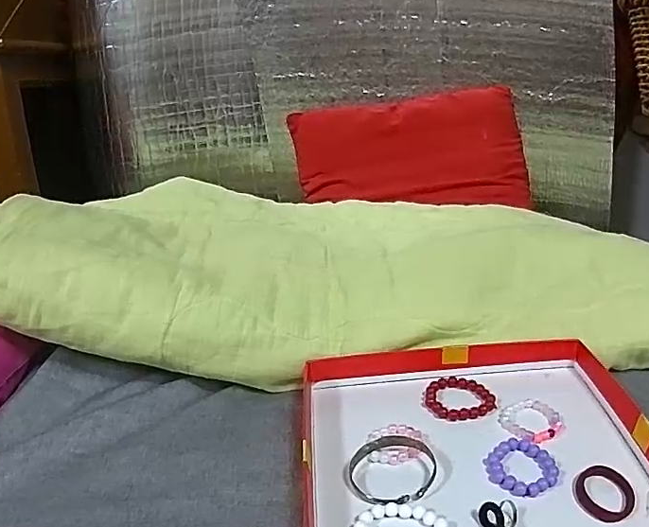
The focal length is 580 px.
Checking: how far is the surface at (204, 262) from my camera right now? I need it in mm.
599
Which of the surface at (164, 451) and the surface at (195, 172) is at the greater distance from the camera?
surface at (195, 172)
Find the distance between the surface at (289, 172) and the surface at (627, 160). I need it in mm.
696
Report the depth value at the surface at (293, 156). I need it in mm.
1096
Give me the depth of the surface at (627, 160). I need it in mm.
1092
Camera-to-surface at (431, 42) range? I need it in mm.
1026
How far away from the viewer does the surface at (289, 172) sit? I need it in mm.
1106
